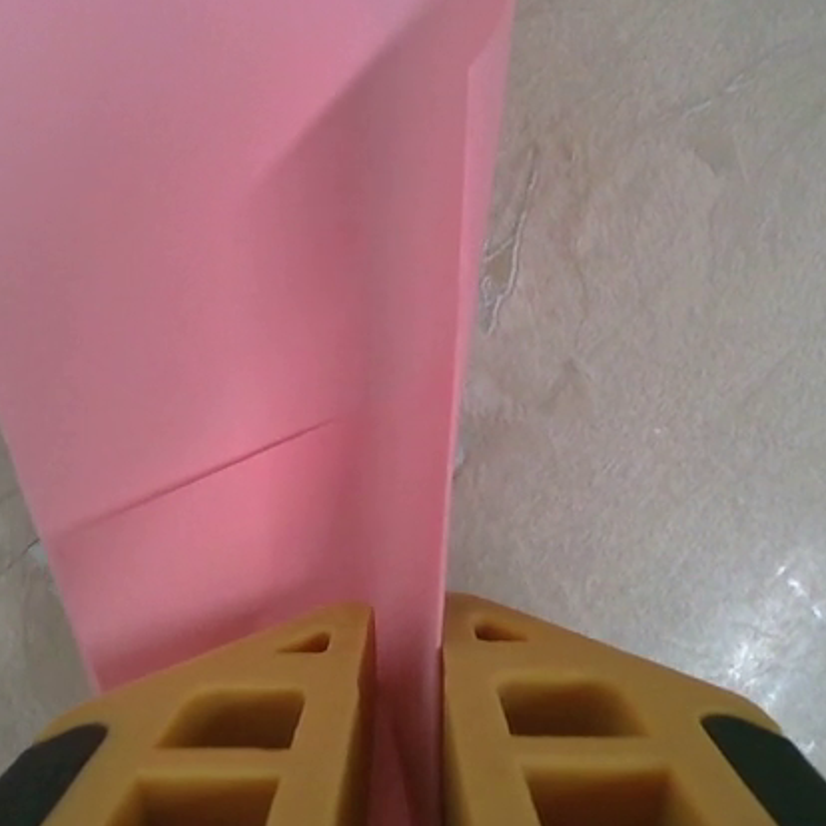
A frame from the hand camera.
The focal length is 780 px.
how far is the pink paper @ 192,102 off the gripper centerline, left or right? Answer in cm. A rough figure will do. 3 centimetres left
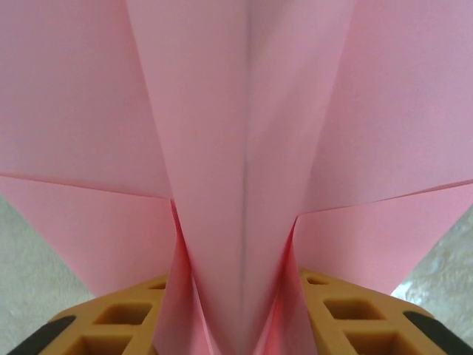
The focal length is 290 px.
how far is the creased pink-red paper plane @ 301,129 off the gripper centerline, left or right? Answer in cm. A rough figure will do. 2 centimetres right
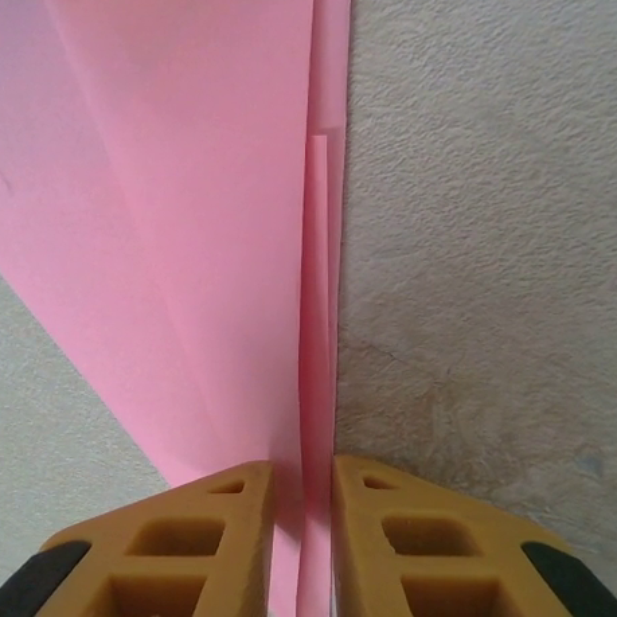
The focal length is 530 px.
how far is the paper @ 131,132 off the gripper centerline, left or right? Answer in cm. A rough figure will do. 3 centimetres left
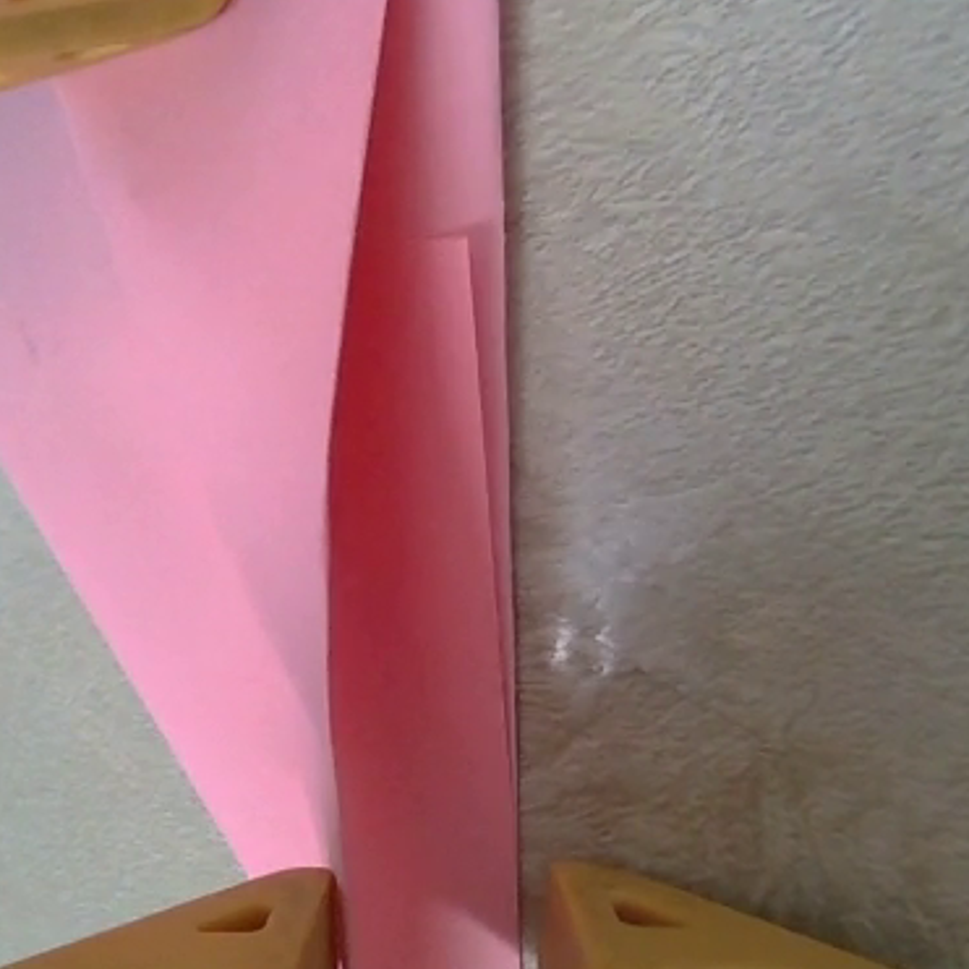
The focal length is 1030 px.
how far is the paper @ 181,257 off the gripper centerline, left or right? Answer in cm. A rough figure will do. 3 centimetres left
